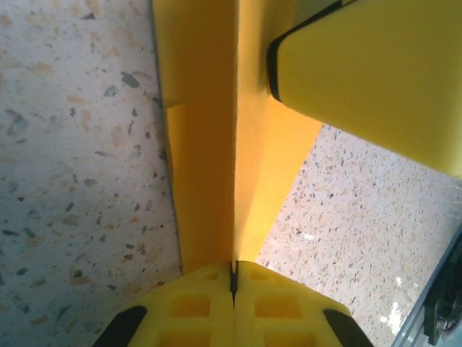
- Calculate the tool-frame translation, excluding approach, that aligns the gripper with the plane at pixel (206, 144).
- left: 0.008m, then up: 0.044m
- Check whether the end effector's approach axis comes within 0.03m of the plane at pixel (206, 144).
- no
